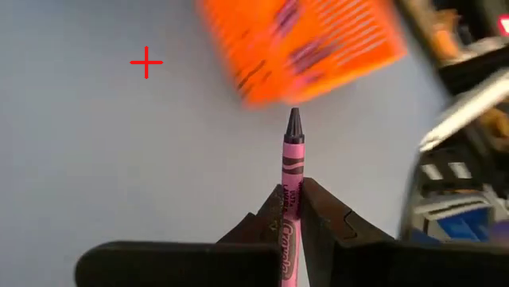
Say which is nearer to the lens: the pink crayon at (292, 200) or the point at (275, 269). The point at (275, 269).
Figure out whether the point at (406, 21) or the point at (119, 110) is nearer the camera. The point at (119, 110).
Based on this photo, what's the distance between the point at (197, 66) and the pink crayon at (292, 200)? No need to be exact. Around 12 centimetres.
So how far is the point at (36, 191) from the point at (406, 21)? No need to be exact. Around 44 centimetres.
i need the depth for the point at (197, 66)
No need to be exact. Around 17 centimetres.
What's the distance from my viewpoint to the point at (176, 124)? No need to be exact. Around 16 centimetres.
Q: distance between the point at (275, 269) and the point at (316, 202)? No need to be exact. Around 5 centimetres.
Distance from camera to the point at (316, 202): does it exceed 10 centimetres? No.
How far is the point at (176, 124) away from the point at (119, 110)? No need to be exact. Around 3 centimetres.
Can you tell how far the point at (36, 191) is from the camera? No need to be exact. Around 11 centimetres.
